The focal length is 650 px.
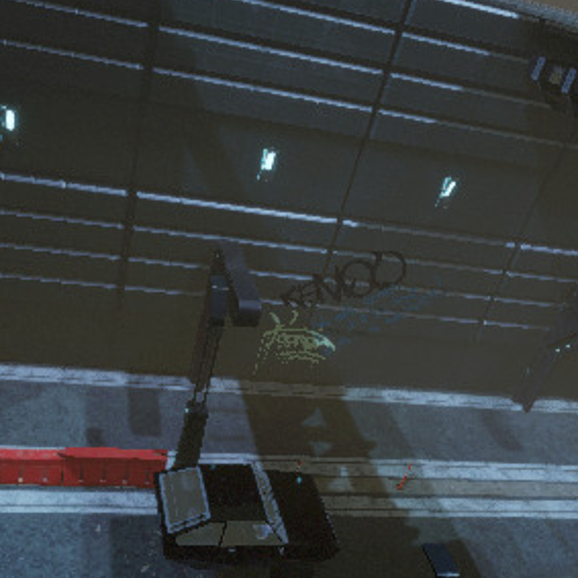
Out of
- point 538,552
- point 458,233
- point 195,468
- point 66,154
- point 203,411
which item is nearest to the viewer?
point 195,468

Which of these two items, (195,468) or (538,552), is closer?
(195,468)

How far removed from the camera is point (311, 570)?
45.0 feet

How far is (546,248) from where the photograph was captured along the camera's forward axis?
850 inches

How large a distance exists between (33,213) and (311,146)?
760 cm

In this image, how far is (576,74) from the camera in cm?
1635

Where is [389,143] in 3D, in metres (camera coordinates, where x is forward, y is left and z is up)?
(18.50, -2.63, 3.85)

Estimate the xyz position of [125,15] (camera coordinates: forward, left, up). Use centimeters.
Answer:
(1546, 384, 624)

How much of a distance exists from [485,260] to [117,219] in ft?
37.2

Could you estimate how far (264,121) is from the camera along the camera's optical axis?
17.3 meters

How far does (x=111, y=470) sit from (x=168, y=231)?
21.8ft

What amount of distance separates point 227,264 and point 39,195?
16.9 feet

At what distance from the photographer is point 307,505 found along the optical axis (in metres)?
14.5

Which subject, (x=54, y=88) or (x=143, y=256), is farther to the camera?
(x=143, y=256)

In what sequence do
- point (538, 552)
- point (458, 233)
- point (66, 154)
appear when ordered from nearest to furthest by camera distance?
point (66, 154) < point (538, 552) < point (458, 233)

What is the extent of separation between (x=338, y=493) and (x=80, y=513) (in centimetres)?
698

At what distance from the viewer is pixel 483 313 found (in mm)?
22227

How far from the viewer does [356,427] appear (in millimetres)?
20640

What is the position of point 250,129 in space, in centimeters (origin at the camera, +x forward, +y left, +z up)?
(1748, 109, 408)

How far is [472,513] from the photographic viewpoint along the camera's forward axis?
1849 cm

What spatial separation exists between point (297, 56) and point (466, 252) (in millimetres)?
8111

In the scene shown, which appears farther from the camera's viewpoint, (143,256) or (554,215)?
(554,215)

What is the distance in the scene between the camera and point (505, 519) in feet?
61.1
